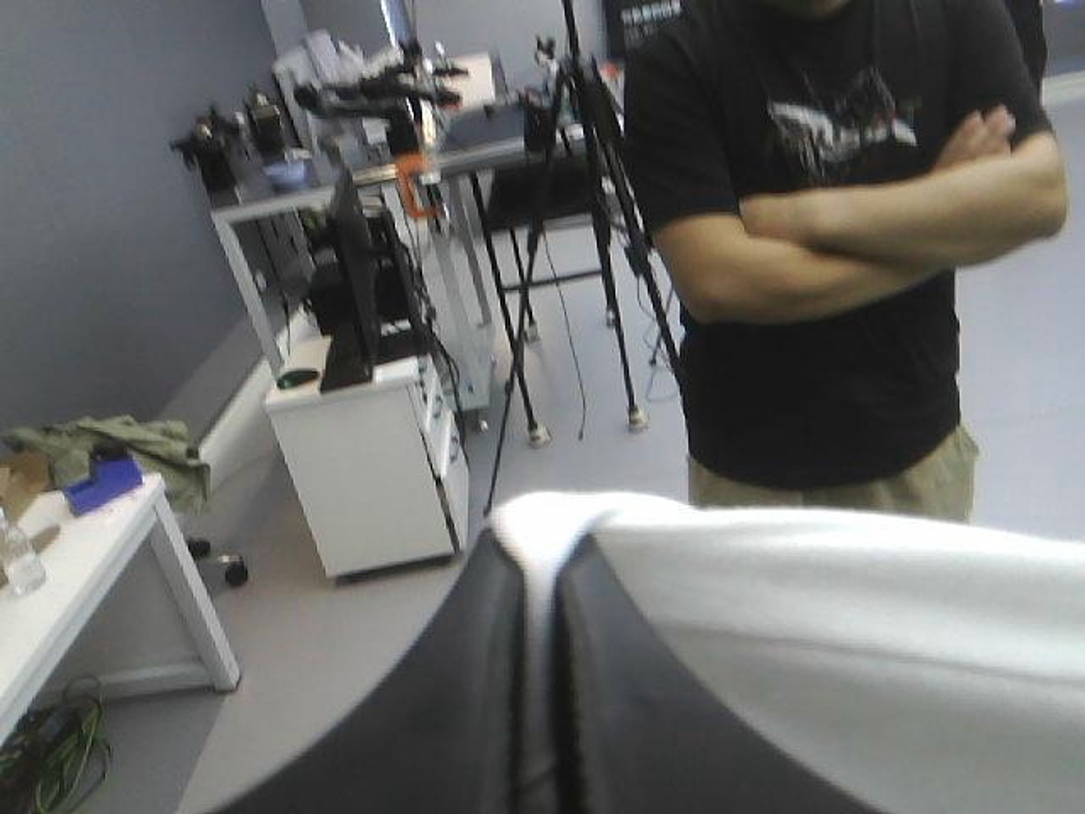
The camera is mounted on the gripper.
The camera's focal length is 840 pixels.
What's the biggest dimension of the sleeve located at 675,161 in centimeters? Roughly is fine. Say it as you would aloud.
eighteen centimetres
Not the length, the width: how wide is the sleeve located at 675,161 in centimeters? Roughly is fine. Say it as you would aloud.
nine centimetres
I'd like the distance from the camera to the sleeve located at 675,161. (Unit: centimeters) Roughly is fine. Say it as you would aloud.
eighty-one centimetres
